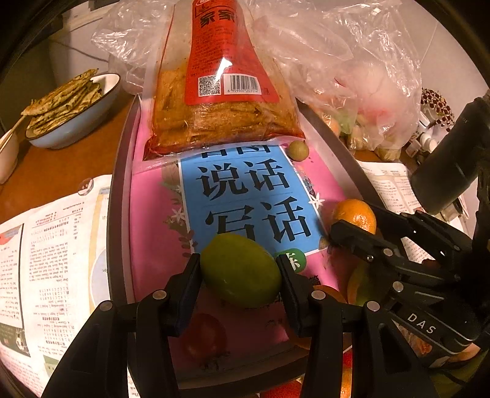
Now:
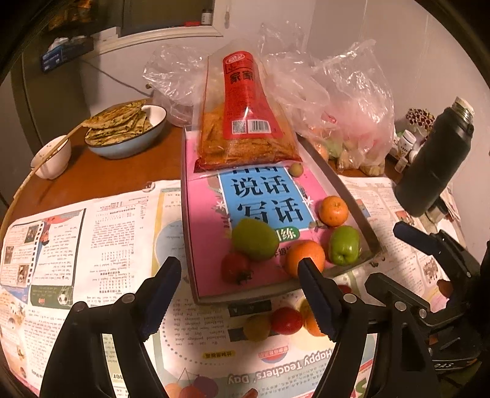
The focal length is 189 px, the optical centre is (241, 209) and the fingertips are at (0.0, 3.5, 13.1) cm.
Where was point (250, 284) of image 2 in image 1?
[227, 361]
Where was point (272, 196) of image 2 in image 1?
[262, 195]
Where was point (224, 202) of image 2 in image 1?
[183, 209]
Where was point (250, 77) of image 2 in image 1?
[230, 17]
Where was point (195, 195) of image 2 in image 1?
[140, 199]
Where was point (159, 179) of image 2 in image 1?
[100, 174]
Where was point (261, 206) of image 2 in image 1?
[244, 215]
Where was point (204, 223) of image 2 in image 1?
[150, 248]
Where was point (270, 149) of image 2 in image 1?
[259, 119]
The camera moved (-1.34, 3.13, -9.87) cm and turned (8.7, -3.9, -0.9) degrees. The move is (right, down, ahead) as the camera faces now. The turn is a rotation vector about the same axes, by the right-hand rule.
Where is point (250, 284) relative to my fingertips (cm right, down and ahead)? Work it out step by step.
Same point in image 1: (227, 361)
Lens distortion: too large to triangulate
Depth by eye ≈ 17.5 cm
Right of the camera ≈ 0.8 cm
Down from the camera ≈ 7.3 cm
From the fingertips = (right, down, depth) − fingertips = (0.8, 7.3, 17.5) − (0.0, 3.5, 13.1) = (0.8, 3.8, 4.4) cm
Would closing now pinch that exact spot? no
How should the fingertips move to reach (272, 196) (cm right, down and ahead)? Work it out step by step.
Same point in image 1: (262, 195)
Lens distortion: small
With the camera's turn undone = (262, 195) rotated by (-8.7, 3.9, 0.9) degrees = (275, 224)
Shift in y = 224 − 196 = 28 px
Pixels from centre = 224 − 209 = 15 px
Depth = (focal length × move down − pixels from centre × move ahead) ÷ shift = (189 × 3.13 − 15 × (-9.87)) ÷ 28 = (591.57 − (-148.05)) ÷ 28 = 739.62 ÷ 28 = 26.4 cm
Right of the camera = (x − centre x) × depth ÷ focal length = (272 − 241) × 26.4 ÷ 189 = 4.3 cm
Down from the camera = (y − centre y) × depth ÷ focal length = (196 − 209) × 26.4 ÷ 189 = -1.8 cm
From the fingertips = (right, down, depth) − fingertips = (4.3, -1.8, 26.4) − (0.0, 3.5, 13.1) = (4.3, -5.3, 13.3) cm
Would closing now pinch that exact spot? no
